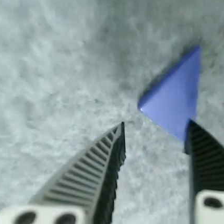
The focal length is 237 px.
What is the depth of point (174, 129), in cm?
14.7
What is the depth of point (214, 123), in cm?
15.3
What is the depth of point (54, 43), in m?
0.123
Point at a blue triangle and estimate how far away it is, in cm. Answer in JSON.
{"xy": [173, 96], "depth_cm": 13.8}
